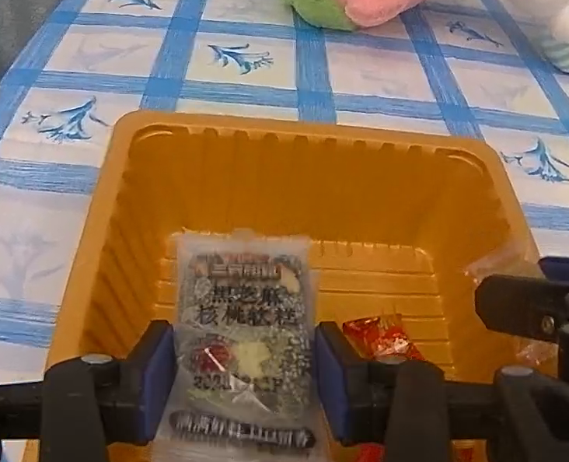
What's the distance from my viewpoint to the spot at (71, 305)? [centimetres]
21.6 cm
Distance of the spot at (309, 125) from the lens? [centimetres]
31.4 cm
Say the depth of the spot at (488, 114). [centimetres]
45.8 cm
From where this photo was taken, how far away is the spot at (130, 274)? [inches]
10.5 in
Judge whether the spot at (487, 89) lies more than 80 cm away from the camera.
no
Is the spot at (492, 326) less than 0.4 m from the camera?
yes
